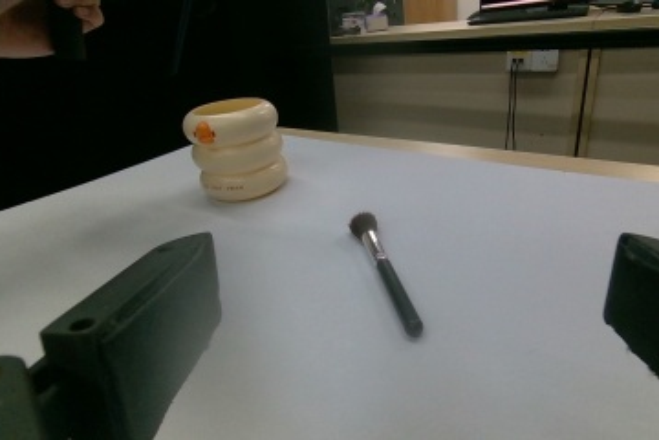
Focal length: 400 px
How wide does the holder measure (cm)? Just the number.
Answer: 9.4
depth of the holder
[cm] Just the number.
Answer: 42.1
